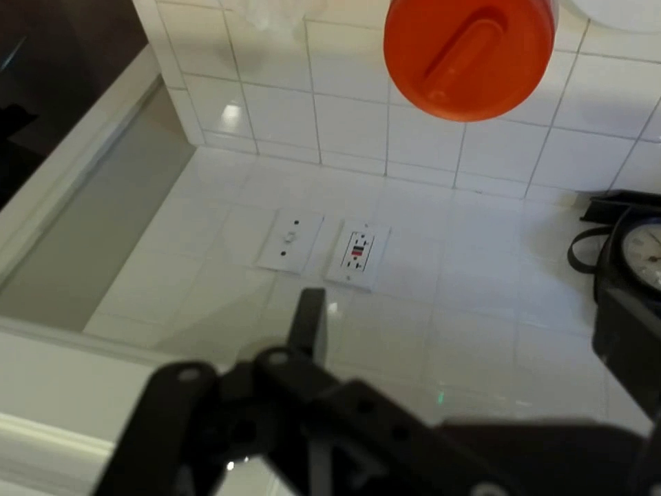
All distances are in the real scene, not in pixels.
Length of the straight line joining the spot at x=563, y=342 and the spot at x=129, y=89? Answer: 90.1 centimeters.
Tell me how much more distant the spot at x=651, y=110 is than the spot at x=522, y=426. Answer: 51.8 centimeters.
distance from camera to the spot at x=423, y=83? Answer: 38.0 centimeters.
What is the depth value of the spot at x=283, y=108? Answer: 79.3 centimeters.
